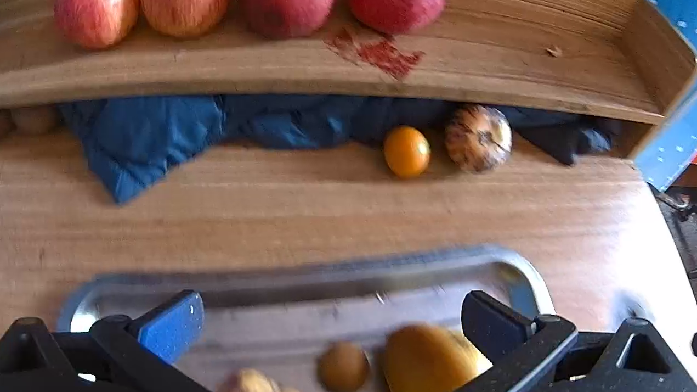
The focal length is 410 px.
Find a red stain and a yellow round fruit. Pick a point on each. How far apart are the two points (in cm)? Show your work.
Red stain: pixel (379, 54), depth ≈ 26.4 cm
Yellow round fruit: pixel (406, 148), depth ≈ 27.6 cm
Difference in the image plane ≈ 6.7 cm
Depth difference = 27.6 − 26.4 = 1.2 cm
Distance = √(difference in the image plane² + depth difference²) = √(6.7² + 1.2²) = 6.8 cm
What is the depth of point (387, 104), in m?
0.284
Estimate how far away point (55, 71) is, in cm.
22.9
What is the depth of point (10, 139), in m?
0.269
